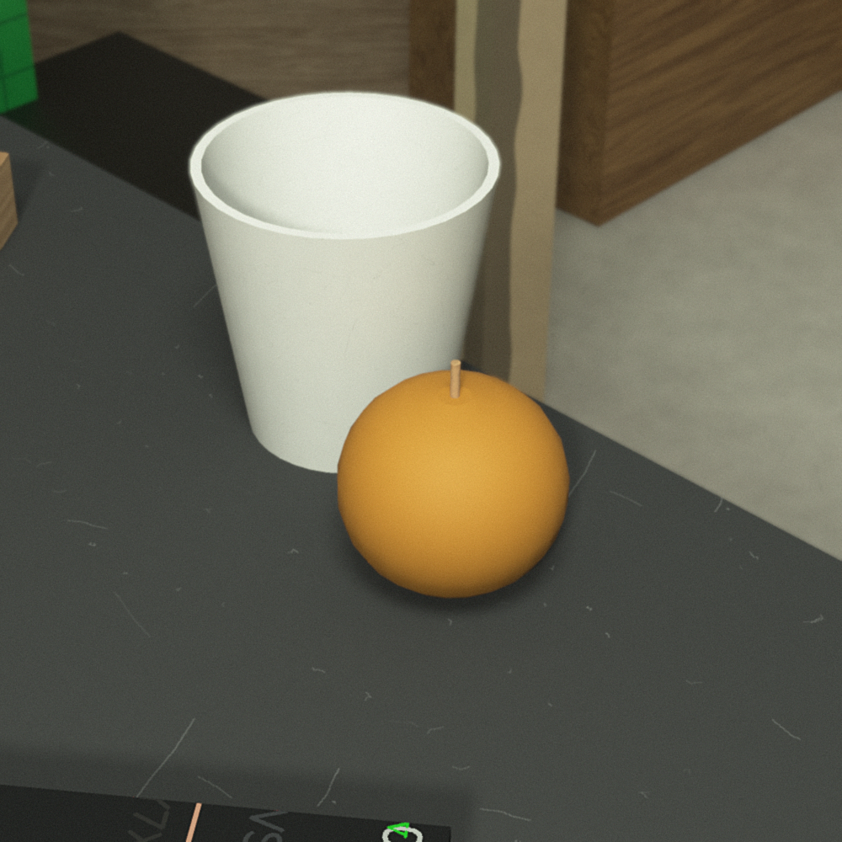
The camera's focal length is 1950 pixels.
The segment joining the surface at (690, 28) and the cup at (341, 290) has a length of 199 cm.
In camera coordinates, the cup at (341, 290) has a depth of 51 cm.
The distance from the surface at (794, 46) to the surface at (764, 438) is 76 cm.
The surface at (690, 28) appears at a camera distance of 242 cm.
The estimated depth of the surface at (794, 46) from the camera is 262 cm.
